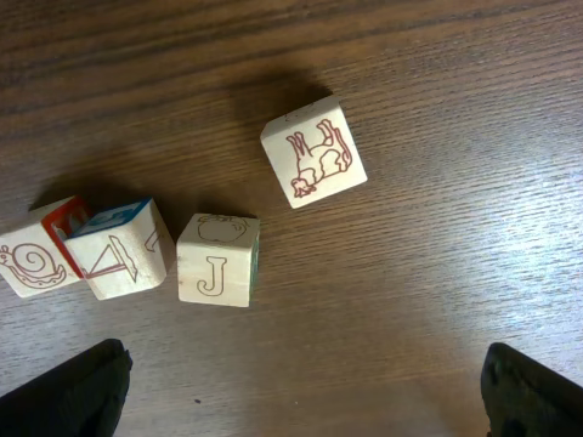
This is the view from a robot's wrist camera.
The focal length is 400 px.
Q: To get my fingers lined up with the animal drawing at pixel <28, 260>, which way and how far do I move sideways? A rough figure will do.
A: left: 4 inches
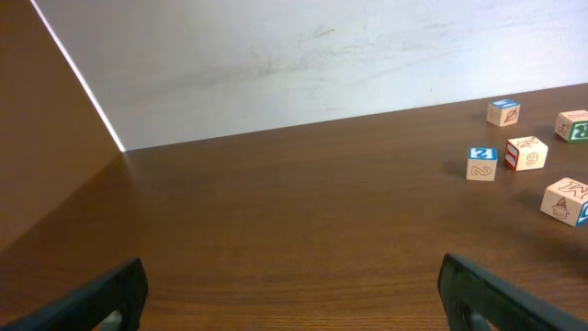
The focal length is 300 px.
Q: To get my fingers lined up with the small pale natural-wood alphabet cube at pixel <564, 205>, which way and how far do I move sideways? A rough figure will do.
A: right: 10 inches
